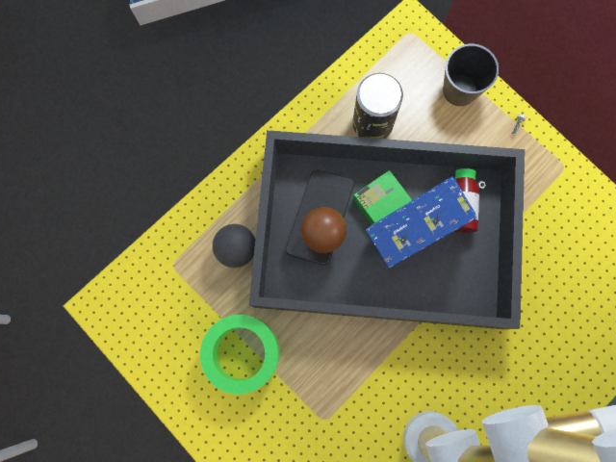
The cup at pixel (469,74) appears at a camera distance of 98.4 cm.
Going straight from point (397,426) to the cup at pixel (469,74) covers 56.2 cm.
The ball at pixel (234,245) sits 88.8 cm from the camera.
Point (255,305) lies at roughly 86.3 cm from the camera.
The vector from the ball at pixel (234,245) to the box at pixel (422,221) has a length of 27.1 cm.
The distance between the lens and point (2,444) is 179.4 cm.
